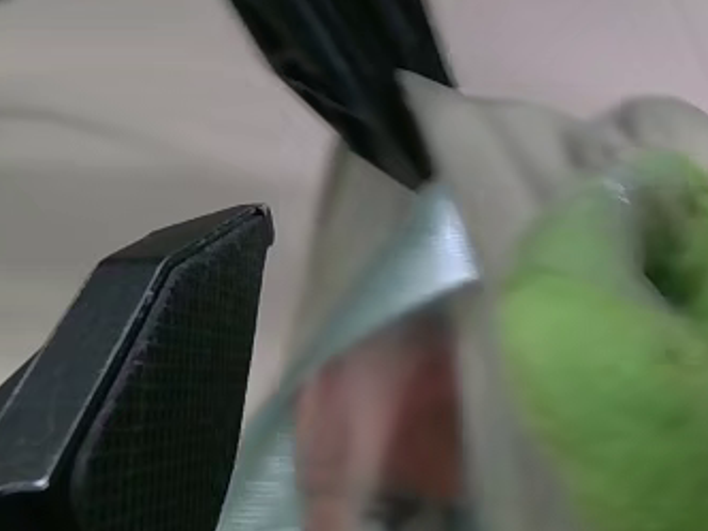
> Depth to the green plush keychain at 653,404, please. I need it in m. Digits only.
0.092
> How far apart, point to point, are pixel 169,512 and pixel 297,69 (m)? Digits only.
0.114
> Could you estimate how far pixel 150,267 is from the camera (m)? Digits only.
0.079
